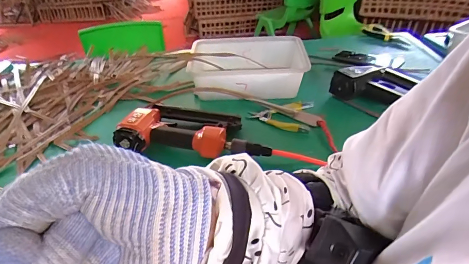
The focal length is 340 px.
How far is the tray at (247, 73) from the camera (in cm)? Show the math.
Opposite edges: (186, 69), (311, 66)
Actual size across the line of sight ≈ 30.7 cm
Apparent size = sqrt((311 - 186)^2 + (69 - 66)^2) = 125 px
Depth = focal length * actual size / apparent size = 340 * 30.7 / 125 = 83.5 cm
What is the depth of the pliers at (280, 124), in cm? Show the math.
Opposite edges: (249, 117), (313, 103)
Actual size across the line of sight ≈ 13.9 cm
Apparent size = sqrt((313 - 249)^2 + (117 - 103)^2) = 66 px
Depth = focal length * actual size / apparent size = 340 * 13.9 / 66 = 71.6 cm
